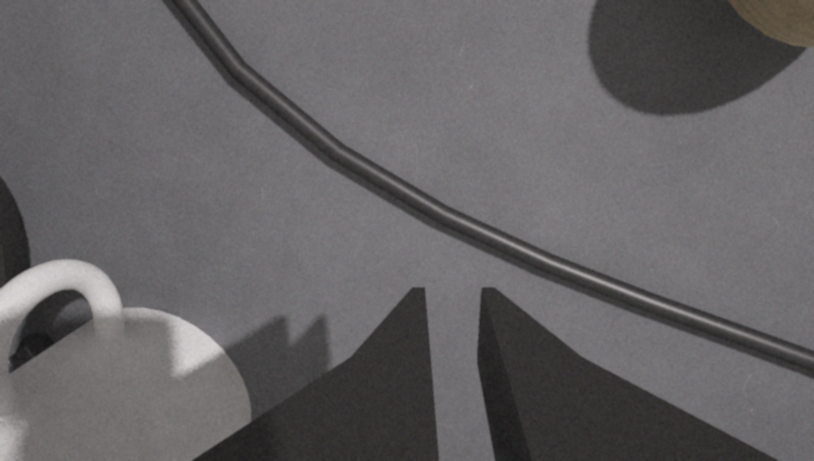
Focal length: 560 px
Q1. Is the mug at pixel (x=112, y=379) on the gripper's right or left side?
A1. Left for the mug at pixel (x=112, y=379).

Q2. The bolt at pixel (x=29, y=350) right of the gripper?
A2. nope

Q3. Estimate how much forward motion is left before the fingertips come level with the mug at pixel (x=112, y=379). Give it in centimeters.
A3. It's 5.5 cm.

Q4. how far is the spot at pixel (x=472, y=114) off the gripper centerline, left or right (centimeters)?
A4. For the spot at pixel (x=472, y=114): 1.3 cm right.

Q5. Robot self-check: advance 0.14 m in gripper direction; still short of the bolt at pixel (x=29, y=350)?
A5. nope

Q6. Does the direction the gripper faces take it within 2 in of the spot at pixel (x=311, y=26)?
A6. nope

